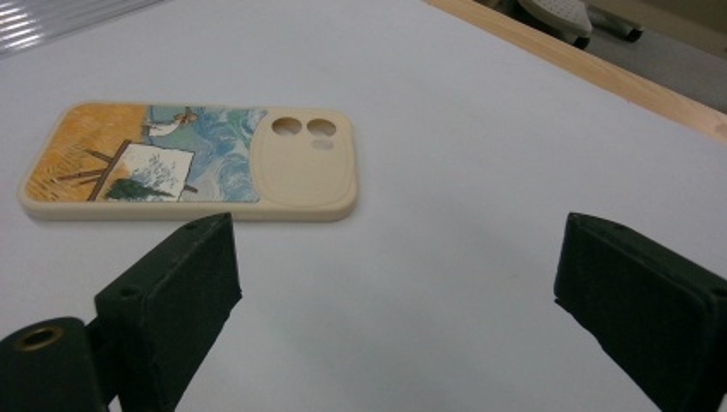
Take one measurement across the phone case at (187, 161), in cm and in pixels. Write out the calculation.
Real size ≈ 16.5 cm
Endpoints: (37, 161), (354, 163)
Size in the image = √((354 - 37)² + (163 - 161)²) = 317 px
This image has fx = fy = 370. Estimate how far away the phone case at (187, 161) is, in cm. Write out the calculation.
Distance from the camera = focal length × real size / size in the image = 370 × 16.5 / 317 = 19.3 cm
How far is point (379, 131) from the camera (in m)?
0.254
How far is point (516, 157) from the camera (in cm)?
25.7
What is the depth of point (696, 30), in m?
1.058
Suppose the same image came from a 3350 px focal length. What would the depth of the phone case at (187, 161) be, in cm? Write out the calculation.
Distance from the camera = focal length × real size / size in the image = 3350 × 16.5 / 317 = 174.4 cm
